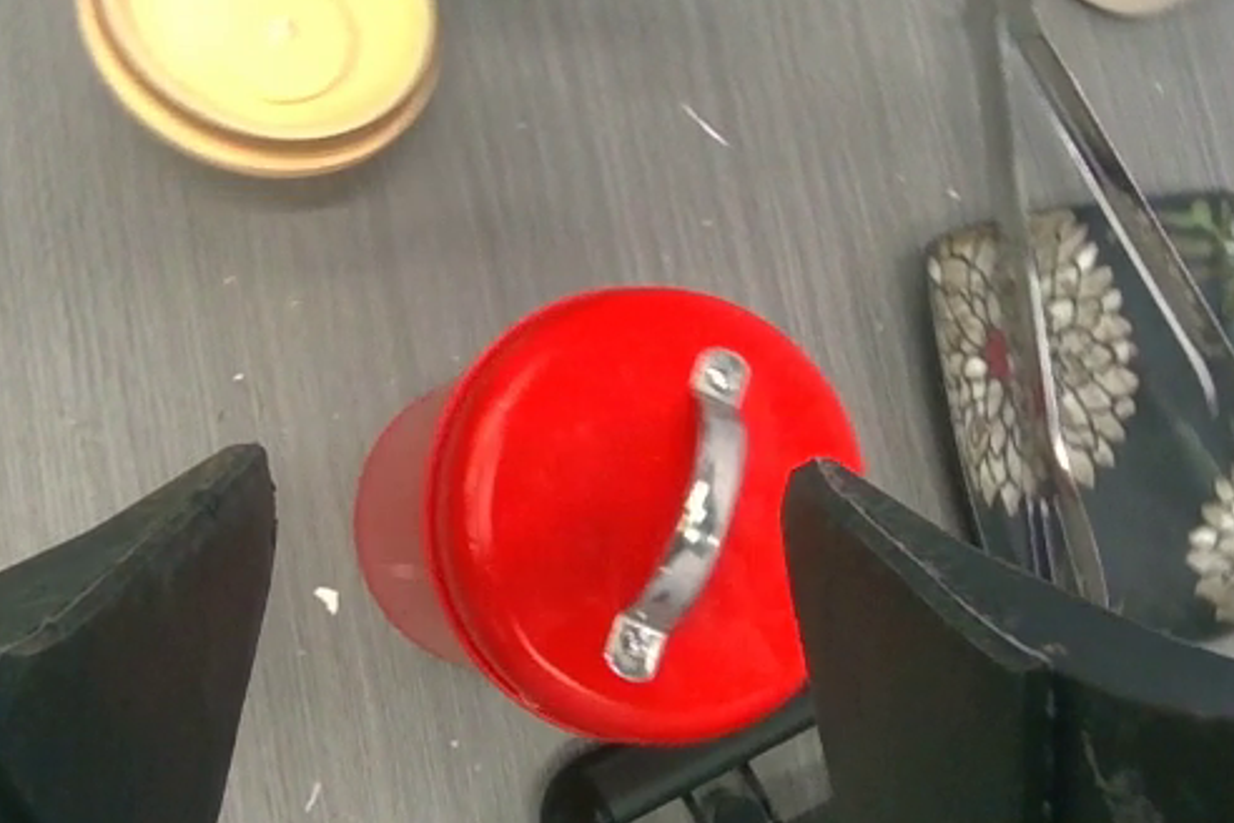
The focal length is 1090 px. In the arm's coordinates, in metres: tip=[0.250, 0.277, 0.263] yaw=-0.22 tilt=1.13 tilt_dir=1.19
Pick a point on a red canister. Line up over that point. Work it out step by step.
Red canister: at (578, 480)
Spot straight below the gripper: (305, 556)
Gap right in the picture ≈ 0.041 m
Gap up in the picture ≈ 0.011 m
Picture right, in the arm's axes = (cos(yaw), sin(yaw)) = (cos(-0.22), sin(-0.22)) = (0.976, -0.218)
Picture up, in the arm's axes = (-sin(yaw), cos(yaw)) = (0.218, 0.976)
Move = gap right * picture right + gap up * picture up = 0.041 * (0.976, -0.218) + 0.011 * (0.218, 0.976) = (0.042, 0.002) m
Target = tip + move = (0.250, 0.277) + (0.042, 0.002) = (0.292, 0.279) m
Distance to move = sqrt(0.042^2 + 0.002^2) = 0.042 m
Lined up to begin with (within 0.02 m)? 0.042 >= 0.02, so no
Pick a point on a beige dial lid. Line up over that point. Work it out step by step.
Beige dial lid: at (252, 3)
Spot straight below the gripper: (305, 556)
Gap right in the picture ≈ -0.032 m
Gap up in the picture ≈ 0.172 m
Picture right, in the arm's axes = (cos(yaw), sin(yaw)) = (cos(-0.22), sin(-0.22)) = (0.976, -0.218)
Picture up, in the arm's axes = (-sin(yaw), cos(yaw)) = (0.218, 0.976)
Move = gap right * picture right + gap up * picture up = -0.032 * (0.976, -0.218) + 0.172 * (0.218, 0.976) = (0.006, 0.175) m
Target = tip + move = (0.250, 0.277) + (0.006, 0.175) = (0.256, 0.452) m
Distance to move = sqrt(0.006^2 + 0.175^2) = 0.175 m
Lined up to begin with (within 0.02 m)? 0.175 >= 0.02, so no
